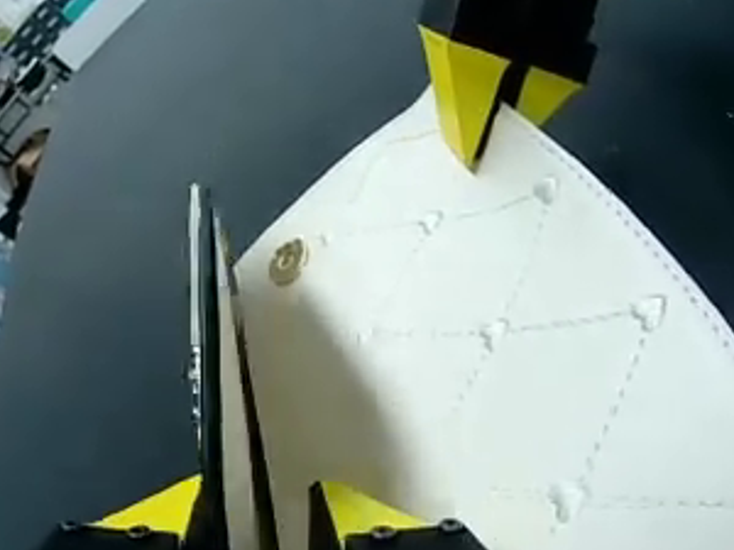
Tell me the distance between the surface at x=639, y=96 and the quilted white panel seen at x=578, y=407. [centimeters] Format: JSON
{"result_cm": 15.8}

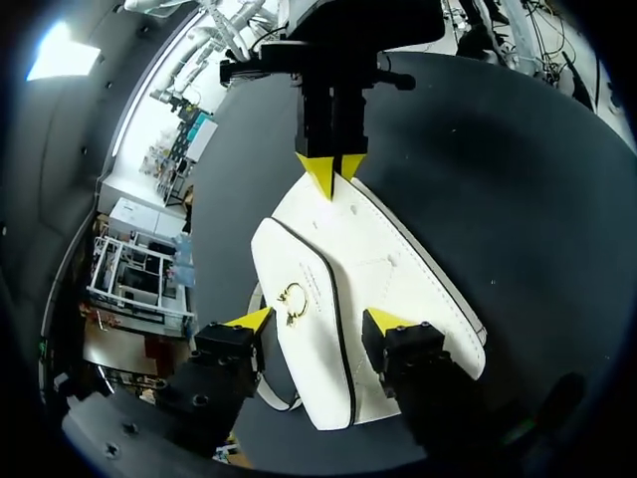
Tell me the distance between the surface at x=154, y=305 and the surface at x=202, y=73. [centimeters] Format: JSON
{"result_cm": 507.0}

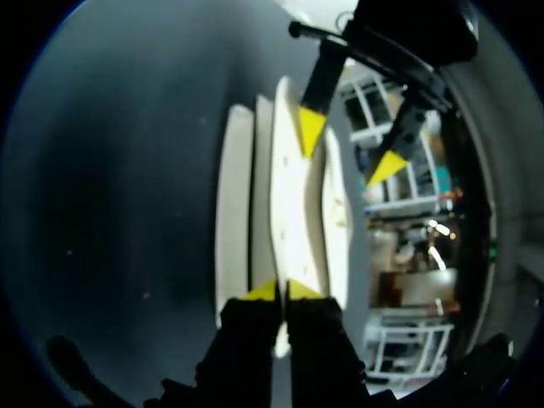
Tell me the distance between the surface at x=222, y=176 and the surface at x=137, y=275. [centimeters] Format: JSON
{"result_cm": 9.3}

